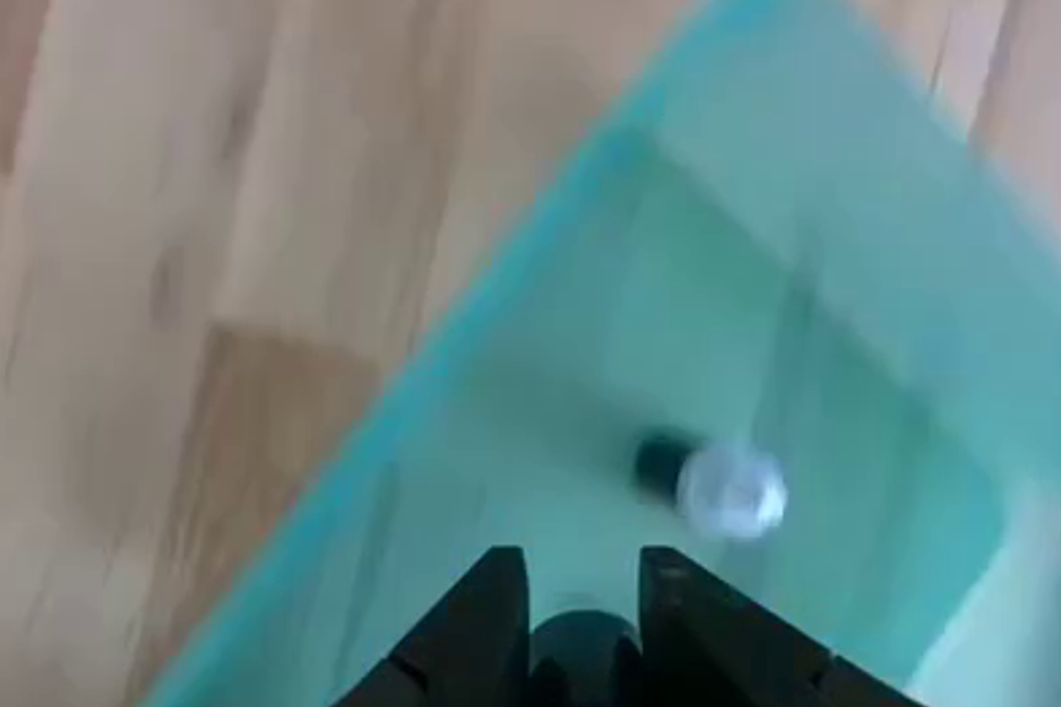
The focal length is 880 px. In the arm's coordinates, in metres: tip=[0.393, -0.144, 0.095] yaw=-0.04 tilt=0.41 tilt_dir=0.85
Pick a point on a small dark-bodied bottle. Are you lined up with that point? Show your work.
Small dark-bodied bottle: pixel (576, 659)
Spot straight below the gripper: (438, 491)
Gap right in the picture ≈ -0.007 m (measured parallel to the ground, though from here the point appears right of the landing spot)
Gap up in the picture ≈ -0.004 m
Picture right, in the arm's axes = (cos(yaw), sin(yaw)) = (cos(-0.04), sin(-0.04)) = (0.999, -0.040)
Picture up, in the arm's axes = (-sin(yaw), cos(yaw)) = (0.040, 0.999)
Move = gap right × picture right + gap up × picture up = -0.007 × (0.999, -0.040) + (-0.004) × (0.040, 0.999) = (-0.007, -0.004) m
Goal = tip + move = (0.393, -0.144) + (-0.007, -0.004) = (0.386, -0.148) m
Length of the move = √((-0.007)² + (-0.004)²) = 0.008 m
Lined up (within 0.02 m)? 0.008 < 0.02, so yes
